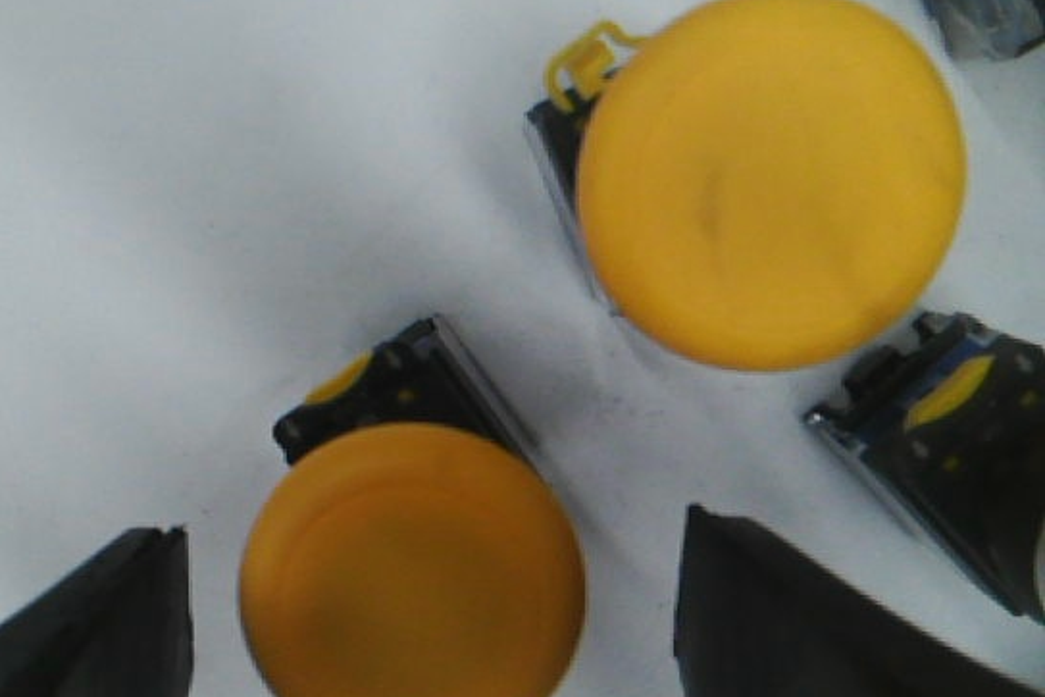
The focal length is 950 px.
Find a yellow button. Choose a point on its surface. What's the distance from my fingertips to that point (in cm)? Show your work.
Where the fingertips would meet: pixel (427, 640), depth ≈ 11.6 cm
Yellow button: pixel (414, 565), depth ≈ 10.2 cm
Ahead = object depth - fingertip depth = 10.2 - 11.6 = -1.4 cm
Right of the fingertips ≈ -0.1 cm
Down from the fingertips ≈ -1.2 cm
Total distance = √(ahead² + right² + down²) = √((-1.4)² + (-0.1)² + (-1.2)²) = 1.8 cm
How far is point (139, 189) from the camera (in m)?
0.171
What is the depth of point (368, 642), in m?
0.104
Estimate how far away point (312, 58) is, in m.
0.166
